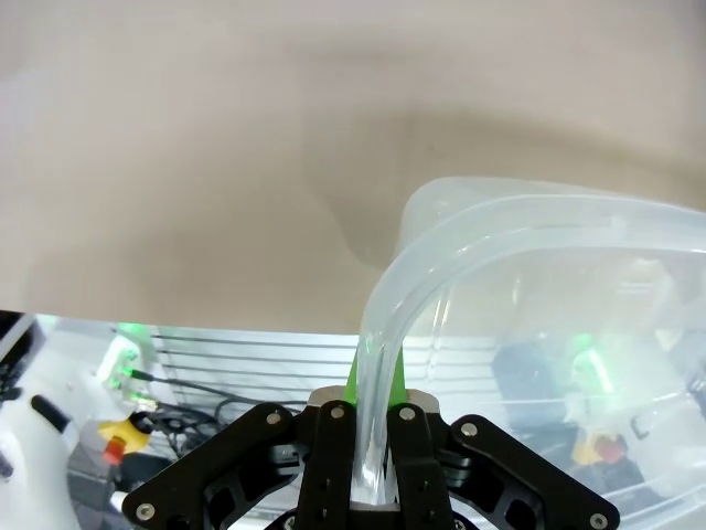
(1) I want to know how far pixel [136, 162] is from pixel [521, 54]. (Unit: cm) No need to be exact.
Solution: ~27 cm
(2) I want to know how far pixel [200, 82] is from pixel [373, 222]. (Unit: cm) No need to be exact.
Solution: ~15 cm
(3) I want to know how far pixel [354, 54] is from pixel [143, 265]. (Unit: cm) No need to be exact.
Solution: ~23 cm
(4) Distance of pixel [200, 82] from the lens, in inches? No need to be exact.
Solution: I'd estimate 9 in.
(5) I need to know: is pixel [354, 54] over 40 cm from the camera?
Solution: no
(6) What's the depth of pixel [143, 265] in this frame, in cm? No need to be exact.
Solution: About 30 cm from the camera.
